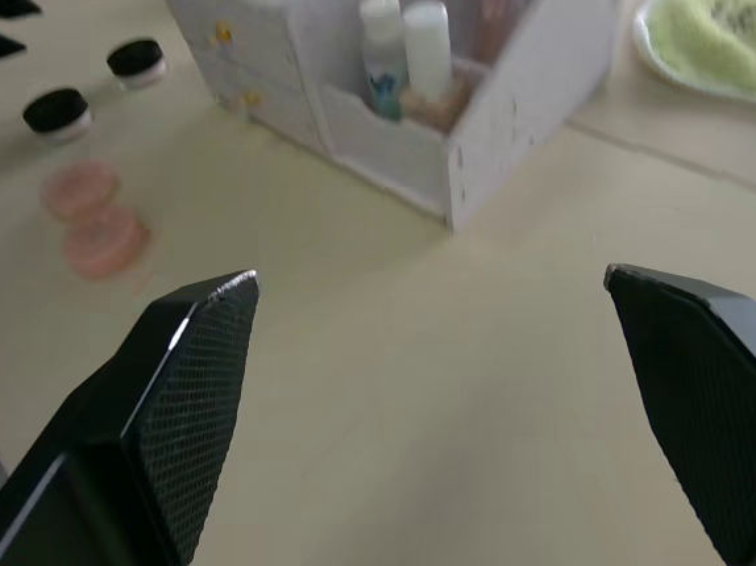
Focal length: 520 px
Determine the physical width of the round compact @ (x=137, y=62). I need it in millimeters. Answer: 49 millimeters
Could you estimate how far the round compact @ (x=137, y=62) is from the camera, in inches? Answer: 19.6 inches
